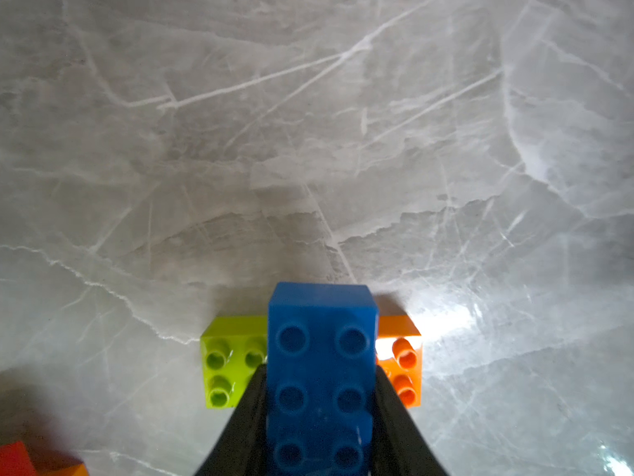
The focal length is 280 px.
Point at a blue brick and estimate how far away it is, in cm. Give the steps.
Position in the image: (320, 318)
Edges: (267, 378), (374, 381)
Size in pixels = sqrt((374 - 267)^2 + (381 - 378)^2) = 107 px
Actual size ≈ 3.1 cm
Depth = focal length * actual size / size in pixels = 280 * 3.1 / 107 = 8.1 cm
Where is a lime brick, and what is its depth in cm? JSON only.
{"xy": [235, 335], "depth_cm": 12.1}
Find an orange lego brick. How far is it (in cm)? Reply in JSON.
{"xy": [398, 344], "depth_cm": 12.0}
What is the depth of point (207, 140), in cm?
12.7
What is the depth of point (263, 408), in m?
0.078
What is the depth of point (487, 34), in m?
0.122
